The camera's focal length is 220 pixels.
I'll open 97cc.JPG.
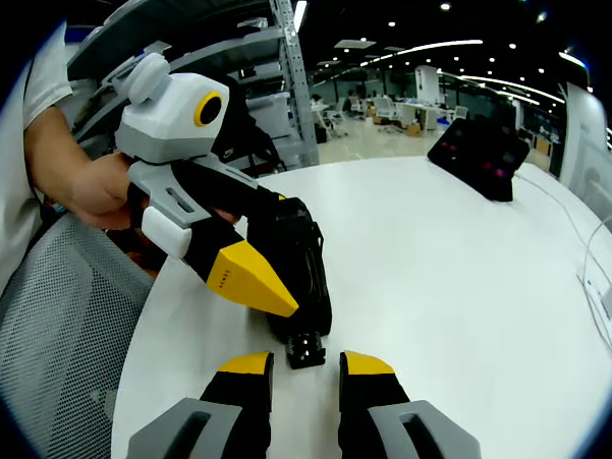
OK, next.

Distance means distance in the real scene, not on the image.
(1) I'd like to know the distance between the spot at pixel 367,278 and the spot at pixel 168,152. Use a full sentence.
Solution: A string stretched from the spot at pixel 367,278 to the spot at pixel 168,152 would measure 189 mm.
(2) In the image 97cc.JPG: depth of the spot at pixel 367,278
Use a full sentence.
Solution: The estimated depth of the spot at pixel 367,278 from the camera is 189 mm.
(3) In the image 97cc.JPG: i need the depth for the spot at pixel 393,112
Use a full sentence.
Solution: The photo places the spot at pixel 393,112 at a depth of 3658 mm.
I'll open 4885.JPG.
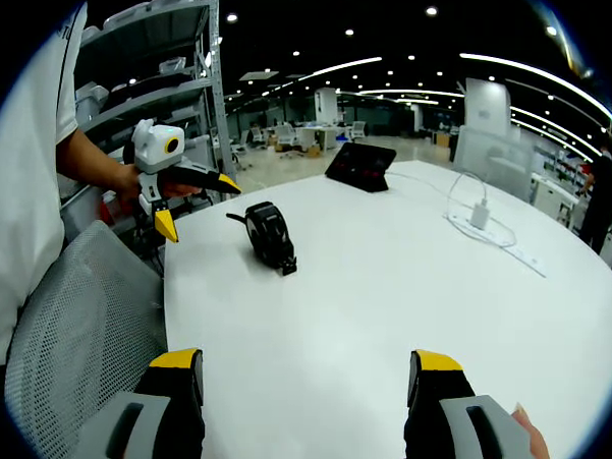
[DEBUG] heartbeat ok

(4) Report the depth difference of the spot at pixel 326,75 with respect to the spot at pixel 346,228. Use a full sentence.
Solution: From the camera, the spot at pixel 326,75 is more distant than the spot at pixel 346,228 by 4312 mm.
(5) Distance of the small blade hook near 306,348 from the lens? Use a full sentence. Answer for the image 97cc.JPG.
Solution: The photo places the small blade hook near 306,348 at a depth of 126 mm.
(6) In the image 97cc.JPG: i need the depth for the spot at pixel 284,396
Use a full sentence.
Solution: The photo places the spot at pixel 284,396 at a depth of 112 mm.
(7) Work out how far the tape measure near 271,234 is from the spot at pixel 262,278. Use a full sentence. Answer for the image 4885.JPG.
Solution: The vector from the tape measure near 271,234 to the spot at pixel 262,278 has a length of 65 mm.
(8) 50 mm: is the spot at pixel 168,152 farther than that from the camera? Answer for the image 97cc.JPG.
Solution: yes
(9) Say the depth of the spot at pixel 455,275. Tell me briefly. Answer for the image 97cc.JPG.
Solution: The depth of the spot at pixel 455,275 is 171 mm.
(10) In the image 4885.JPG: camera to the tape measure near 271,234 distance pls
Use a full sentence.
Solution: The z-distance from the camera to the tape measure near 271,234 is 295 mm.
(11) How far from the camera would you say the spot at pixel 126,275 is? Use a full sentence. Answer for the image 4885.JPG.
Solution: In camera coordinates, the spot at pixel 126,275 has a depth of 237 mm.
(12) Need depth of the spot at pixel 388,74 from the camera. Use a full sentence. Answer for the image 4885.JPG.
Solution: The photo places the spot at pixel 388,74 at a depth of 4294 mm.
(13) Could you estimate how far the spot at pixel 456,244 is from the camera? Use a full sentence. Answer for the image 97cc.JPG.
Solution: The z-distance from the camera to the spot at pixel 456,244 is 203 mm.
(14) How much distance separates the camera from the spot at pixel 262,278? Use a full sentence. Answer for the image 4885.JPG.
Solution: From the lens, the spot at pixel 262,278 is about 299 mm away.
